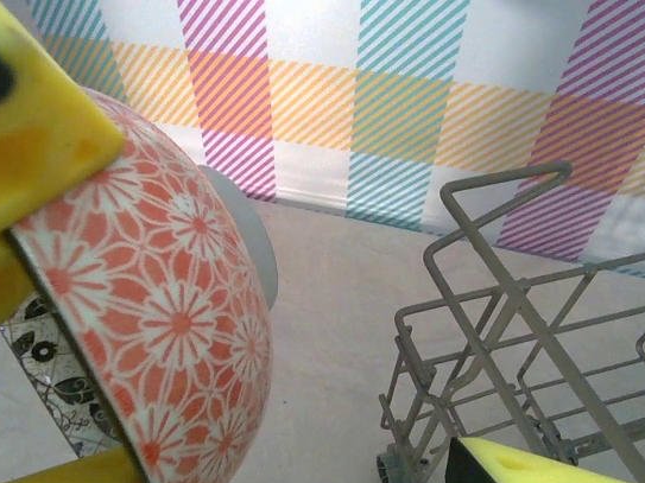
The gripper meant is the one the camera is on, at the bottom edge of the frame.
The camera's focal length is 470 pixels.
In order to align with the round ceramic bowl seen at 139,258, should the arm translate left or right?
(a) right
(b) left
(b)

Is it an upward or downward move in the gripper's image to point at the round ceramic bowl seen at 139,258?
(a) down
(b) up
(b)

